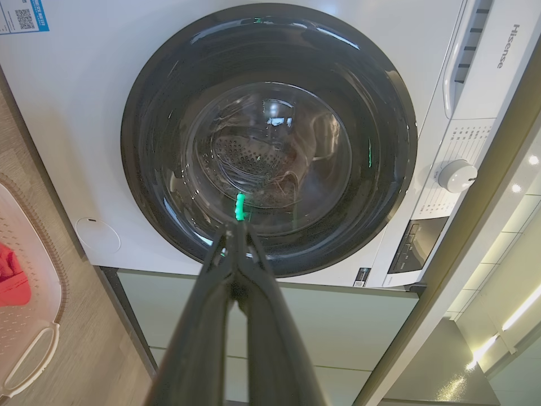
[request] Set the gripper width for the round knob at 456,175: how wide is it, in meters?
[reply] Around 0.051 m.
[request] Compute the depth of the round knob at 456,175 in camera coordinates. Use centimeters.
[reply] Around 42.3 cm.
